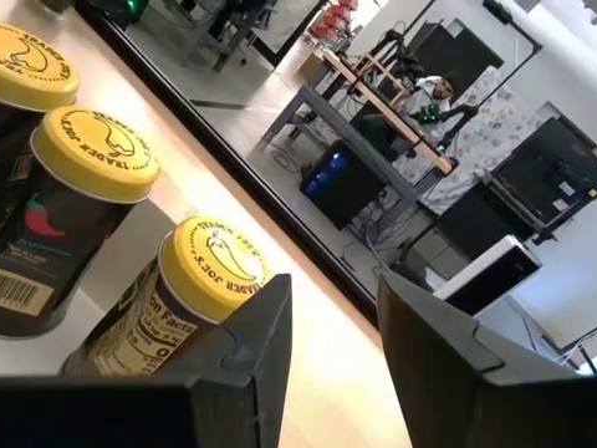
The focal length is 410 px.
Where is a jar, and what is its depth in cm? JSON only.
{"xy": [95, 173], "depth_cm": 15.5}
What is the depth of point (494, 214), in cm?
329.0
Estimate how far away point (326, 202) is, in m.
3.249
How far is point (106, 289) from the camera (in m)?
0.237
